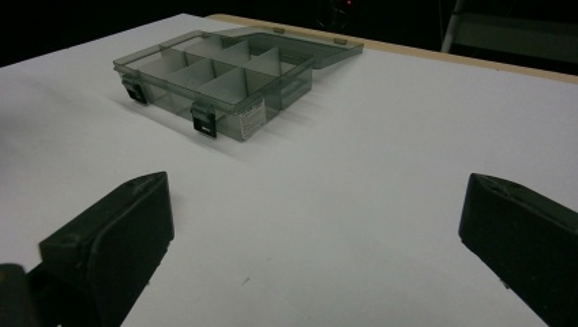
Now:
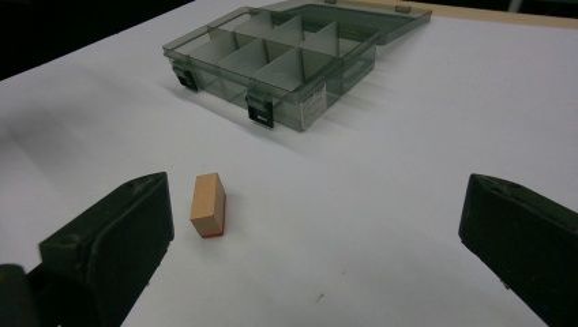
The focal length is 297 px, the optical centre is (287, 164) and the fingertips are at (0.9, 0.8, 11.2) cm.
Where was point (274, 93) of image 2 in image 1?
[217, 105]
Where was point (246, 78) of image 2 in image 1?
[191, 91]
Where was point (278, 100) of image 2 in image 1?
[222, 113]
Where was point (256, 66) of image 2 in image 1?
[203, 81]
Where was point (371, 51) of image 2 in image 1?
[307, 73]
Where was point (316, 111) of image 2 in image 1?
[256, 123]
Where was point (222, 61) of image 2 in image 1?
[171, 77]
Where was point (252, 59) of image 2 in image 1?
[200, 76]
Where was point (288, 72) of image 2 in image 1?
[232, 89]
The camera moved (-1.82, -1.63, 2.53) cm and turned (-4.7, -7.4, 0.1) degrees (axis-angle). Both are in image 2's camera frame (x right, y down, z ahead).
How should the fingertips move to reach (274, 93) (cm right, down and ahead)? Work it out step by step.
Match in image 1: (217, 105)
Lens distortion: small
With the camera's turn undone = (217, 105) rotated by (4.7, 7.4, -0.1) degrees = (255, 81)
Shift in x = 255 - 274 = -19 px
Pixels from centre = 255 - 287 = -32 px
Depth = (focal length · move right - pixels from centre · move ahead) / shift = (297 · (-1.82) - (-32) · 2.53) / (-19) = (-540.54 - (-80.96)) / (-19) = -459.58 / (-19) = 24.2 cm
Right of the camera = (x - centre x) · depth / focal length = (274 - 287) · 24.2 / 297 = -1.1 cm
Down from the camera = (y - centre y) · depth / focal length = (93 - 164) · 24.2 / 297 = -5.8 cm
From the fingertips = (right, down, depth) - fingertips = (-1.1, -5.8, 24.2) - (0.9, 0.8, 11.2) = (-2.0, -6.6, 13.0) cm
Between the fingers? no
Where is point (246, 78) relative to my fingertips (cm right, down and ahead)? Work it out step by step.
Match in image 1: (191, 91)
Lens distortion: small
With the camera's turn undone = (191, 91) rotated by (4.7, 7.4, -0.1) degrees = (230, 68)
Shift in x = 230 - 246 = -16 px
Pixels from centre = 230 - 287 = -57 px
Depth = (focal length · move right - pixels from centre · move ahead) / shift = (297 · (-1.82) - (-57) · 2.53) / (-16) = (-540.54 - (-144.21)) / (-16) = -396.33 / (-16) = 24.8 cm
Right of the camera = (x - centre x) · depth / focal length = (246 - 287) · 24.8 / 297 = -3.4 cm
Down from the camera = (y - centre y) · depth / focal length = (78 - 164) · 24.8 / 297 = -7.2 cm
From the fingertips = (right, down, depth) - fingertips = (-3.4, -7.2, 24.8) - (0.9, 0.8, 11.2) = (-4.3, -8.0, 13.6) cm
Between the fingers? no
